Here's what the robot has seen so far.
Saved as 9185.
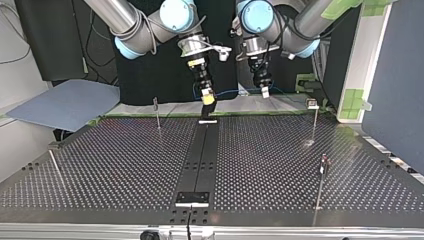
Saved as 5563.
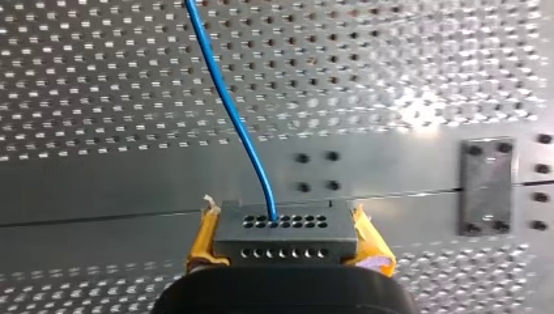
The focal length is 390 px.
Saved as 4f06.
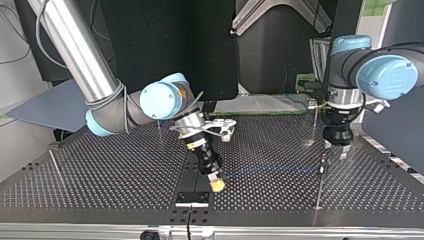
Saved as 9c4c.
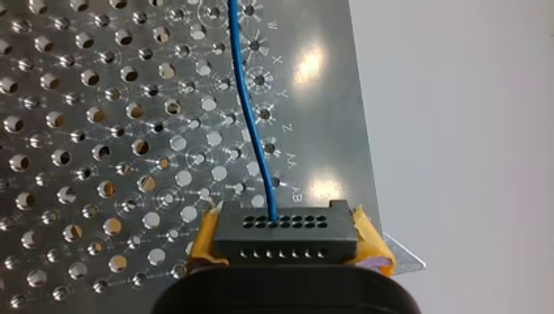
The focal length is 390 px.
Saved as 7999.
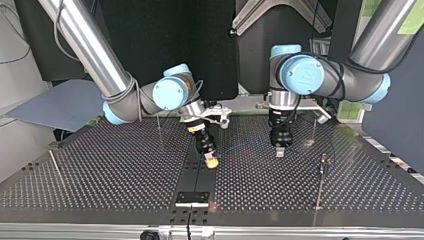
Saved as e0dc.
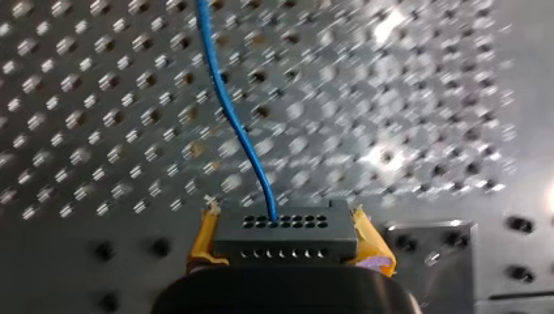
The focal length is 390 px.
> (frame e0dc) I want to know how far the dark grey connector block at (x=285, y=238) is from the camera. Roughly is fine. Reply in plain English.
I'd say 112 millimeters.
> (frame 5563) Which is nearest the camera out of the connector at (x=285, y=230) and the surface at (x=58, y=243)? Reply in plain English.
That's the connector at (x=285, y=230).
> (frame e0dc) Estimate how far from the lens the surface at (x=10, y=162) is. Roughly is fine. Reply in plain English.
Roughly 214 millimeters from the viewpoint.
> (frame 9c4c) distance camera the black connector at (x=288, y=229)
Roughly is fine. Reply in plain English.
The camera is 113 millimeters from the black connector at (x=288, y=229).
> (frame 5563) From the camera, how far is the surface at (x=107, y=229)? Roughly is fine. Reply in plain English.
Its depth is about 407 millimeters.
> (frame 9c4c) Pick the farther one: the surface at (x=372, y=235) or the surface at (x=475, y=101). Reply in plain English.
The surface at (x=475, y=101) is further.
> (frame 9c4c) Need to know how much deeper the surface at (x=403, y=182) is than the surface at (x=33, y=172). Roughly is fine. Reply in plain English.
55 millimeters behind.
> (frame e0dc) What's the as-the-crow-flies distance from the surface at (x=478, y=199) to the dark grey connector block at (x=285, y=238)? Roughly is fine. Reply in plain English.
It comes to 166 millimeters.
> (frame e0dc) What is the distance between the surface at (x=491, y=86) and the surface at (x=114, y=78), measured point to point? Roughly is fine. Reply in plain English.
approx 212 millimeters
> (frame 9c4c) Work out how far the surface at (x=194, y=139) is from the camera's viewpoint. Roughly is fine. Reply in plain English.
Maybe 221 millimeters.
